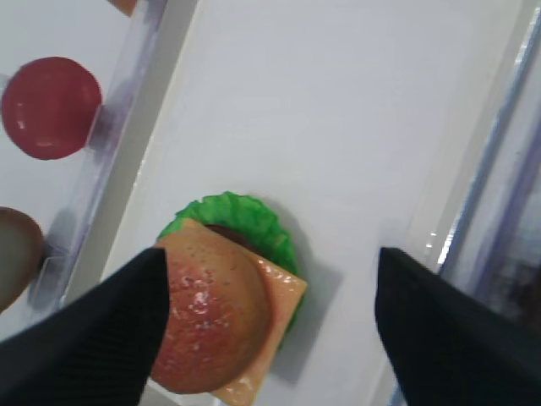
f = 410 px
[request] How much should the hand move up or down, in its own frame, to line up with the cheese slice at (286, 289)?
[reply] 0.071 meters down
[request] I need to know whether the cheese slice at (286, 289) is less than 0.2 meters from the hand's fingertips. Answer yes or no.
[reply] yes
